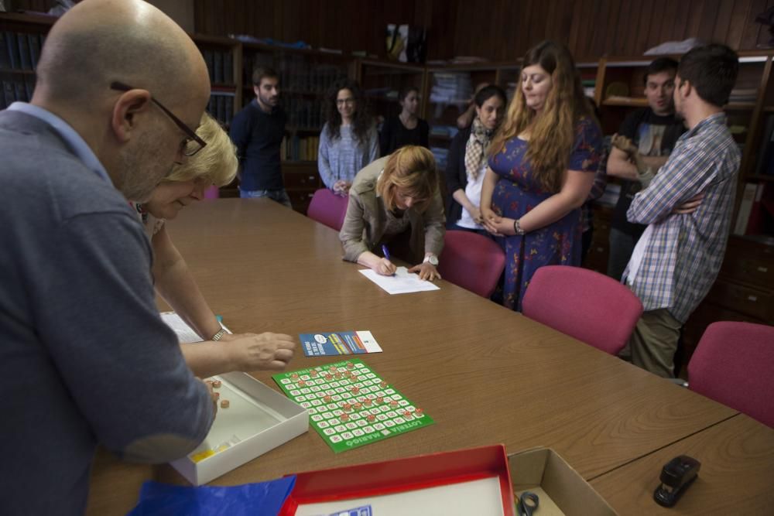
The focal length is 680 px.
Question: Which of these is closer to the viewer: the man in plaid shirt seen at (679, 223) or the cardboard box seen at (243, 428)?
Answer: The cardboard box

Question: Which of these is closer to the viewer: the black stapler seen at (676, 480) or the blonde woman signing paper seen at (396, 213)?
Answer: The black stapler

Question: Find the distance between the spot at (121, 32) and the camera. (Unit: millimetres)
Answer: ~914 millimetres

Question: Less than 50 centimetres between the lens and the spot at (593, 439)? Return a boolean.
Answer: False

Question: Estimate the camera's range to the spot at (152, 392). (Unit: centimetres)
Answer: ~87.1 centimetres

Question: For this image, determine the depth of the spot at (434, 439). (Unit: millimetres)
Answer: ~1253 millimetres

